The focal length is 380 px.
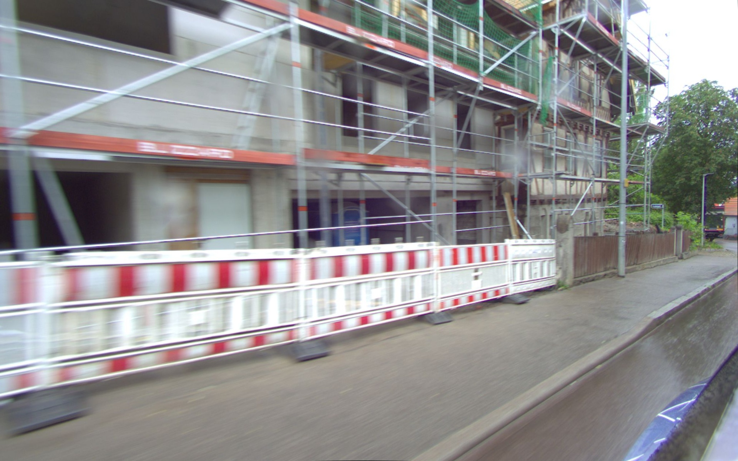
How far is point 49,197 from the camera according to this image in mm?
13466

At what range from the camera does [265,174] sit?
724cm

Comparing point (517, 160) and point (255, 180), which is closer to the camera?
point (255, 180)

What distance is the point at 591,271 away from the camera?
9183 millimetres

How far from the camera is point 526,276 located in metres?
7.27

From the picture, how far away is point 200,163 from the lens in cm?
537

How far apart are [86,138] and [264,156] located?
2020 millimetres

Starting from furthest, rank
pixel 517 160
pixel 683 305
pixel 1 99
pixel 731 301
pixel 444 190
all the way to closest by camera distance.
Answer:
pixel 517 160
pixel 444 190
pixel 731 301
pixel 683 305
pixel 1 99

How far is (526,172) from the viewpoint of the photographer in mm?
11369

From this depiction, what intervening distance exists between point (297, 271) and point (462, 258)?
9.45ft

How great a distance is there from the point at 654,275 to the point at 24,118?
536 inches

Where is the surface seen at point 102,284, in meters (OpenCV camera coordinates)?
(-2.06, 0.44, 3.00)

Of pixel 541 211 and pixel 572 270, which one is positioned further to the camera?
pixel 541 211

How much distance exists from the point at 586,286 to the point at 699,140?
27307 millimetres

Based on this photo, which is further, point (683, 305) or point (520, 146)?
point (520, 146)

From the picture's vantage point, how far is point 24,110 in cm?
434

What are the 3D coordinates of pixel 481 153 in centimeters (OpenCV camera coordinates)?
(384, -231, 1253)

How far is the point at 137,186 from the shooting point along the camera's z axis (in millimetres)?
5883

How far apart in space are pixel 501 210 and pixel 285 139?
894cm

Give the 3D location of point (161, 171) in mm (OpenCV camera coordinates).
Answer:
(-3244, -835, 6111)

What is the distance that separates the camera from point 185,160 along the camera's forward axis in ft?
17.1

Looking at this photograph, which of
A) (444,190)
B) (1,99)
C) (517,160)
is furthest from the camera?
(517,160)

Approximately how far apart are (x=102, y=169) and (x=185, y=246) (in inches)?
67.5
